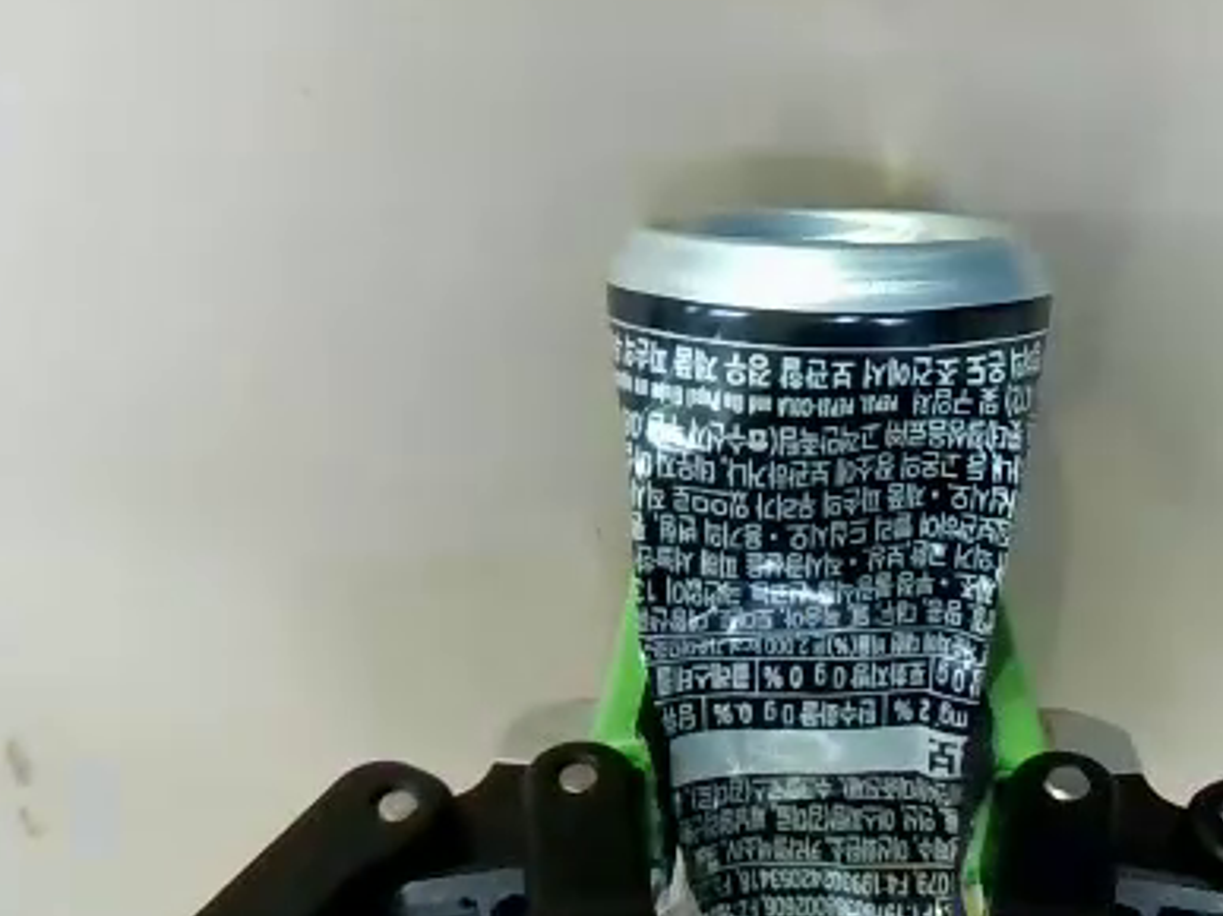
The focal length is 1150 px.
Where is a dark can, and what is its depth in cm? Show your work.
Location: (829, 371)
Opposite edges: (639, 620), (997, 620)
Apparent size = 997 - 639 = 358 px
Physical size: about 3.8 cm
Distance = focal length * physical size / apparent size = 1150 * 3.8 / 358 = 12.2 cm
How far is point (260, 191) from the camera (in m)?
0.152
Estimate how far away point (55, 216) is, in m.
0.151
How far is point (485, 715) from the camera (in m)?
0.177
